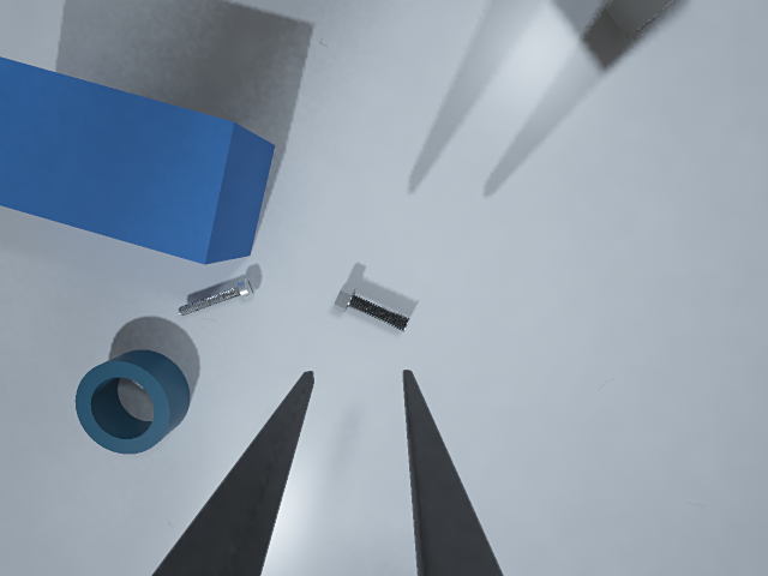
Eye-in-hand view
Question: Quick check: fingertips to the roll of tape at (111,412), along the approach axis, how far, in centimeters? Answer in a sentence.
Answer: The remaining forward travel before the fingers are even with the roll of tape is 6.0cm.

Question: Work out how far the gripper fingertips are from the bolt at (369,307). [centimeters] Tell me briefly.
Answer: Distance from the fingertips to the bolt at (369,307): 5.9cm.

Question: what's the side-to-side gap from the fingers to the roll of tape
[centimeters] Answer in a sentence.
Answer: The TCP must translate sideways to align with the roll of tape, by 13.2cm left.

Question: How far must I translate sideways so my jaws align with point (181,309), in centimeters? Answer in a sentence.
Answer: Relative to the jaws, the side-to-side position of point (181,309) is 9.1cm left.

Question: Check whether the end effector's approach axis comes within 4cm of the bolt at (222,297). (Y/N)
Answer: N

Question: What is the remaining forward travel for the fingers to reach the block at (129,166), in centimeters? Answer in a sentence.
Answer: In the pointing direction, the distance still to close between the jaws and the block at (129,166) is 3.5cm.

